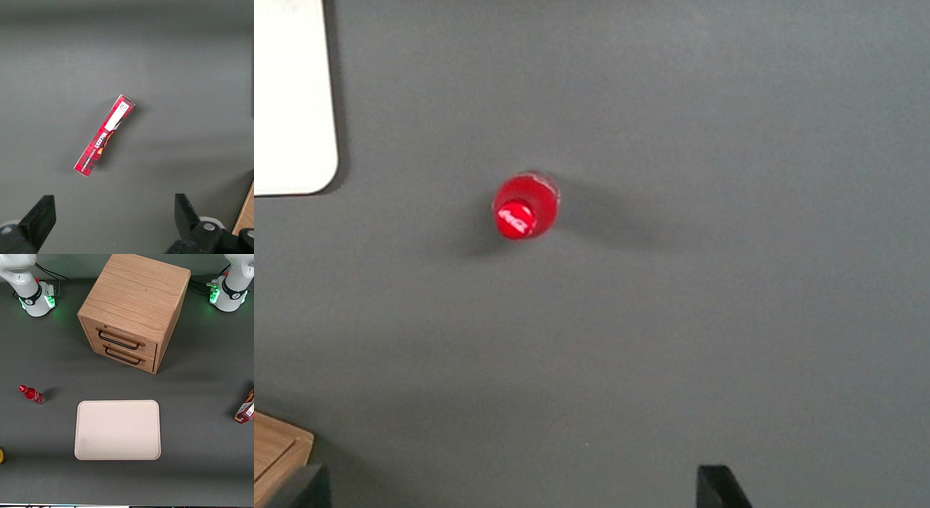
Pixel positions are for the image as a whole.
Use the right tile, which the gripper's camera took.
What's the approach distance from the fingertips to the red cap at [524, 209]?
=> 30.7 centimeters
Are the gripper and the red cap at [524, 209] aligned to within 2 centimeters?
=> no
